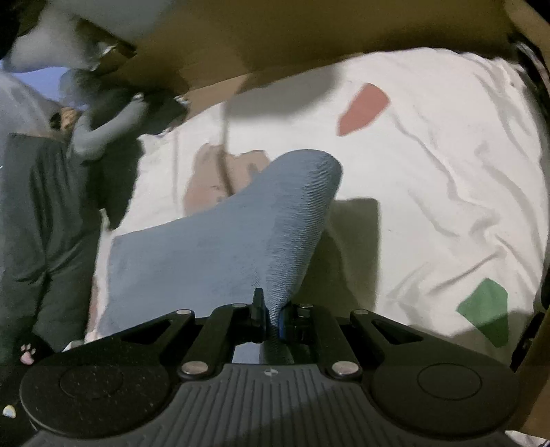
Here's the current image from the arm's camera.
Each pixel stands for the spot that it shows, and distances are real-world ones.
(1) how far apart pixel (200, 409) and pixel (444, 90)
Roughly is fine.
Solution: 293 millimeters.
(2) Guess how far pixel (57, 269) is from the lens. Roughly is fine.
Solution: 635 millimeters.
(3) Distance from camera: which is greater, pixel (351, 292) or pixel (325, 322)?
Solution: Pixel (351, 292).
